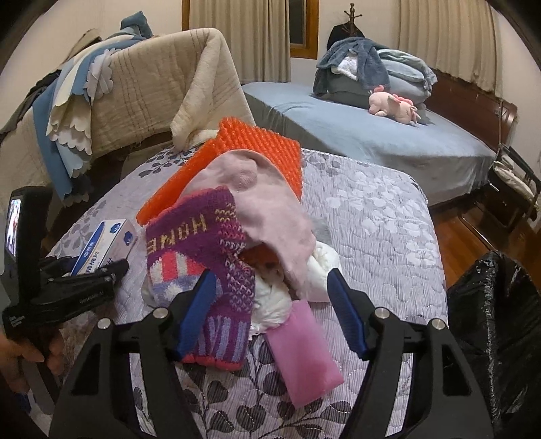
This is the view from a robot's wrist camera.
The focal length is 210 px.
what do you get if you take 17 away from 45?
45 minus 17 is 28.
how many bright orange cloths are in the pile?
just one
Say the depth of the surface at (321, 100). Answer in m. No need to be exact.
Roughly 1.09 m.
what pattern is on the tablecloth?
It has a grey floral pattern on a light background.
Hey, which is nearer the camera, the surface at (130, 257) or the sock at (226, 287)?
The sock at (226, 287), by the look of it.
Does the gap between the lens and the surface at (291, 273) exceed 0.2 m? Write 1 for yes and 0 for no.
0
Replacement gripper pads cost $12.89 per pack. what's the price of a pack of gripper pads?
$12.89
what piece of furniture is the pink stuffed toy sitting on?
Bed
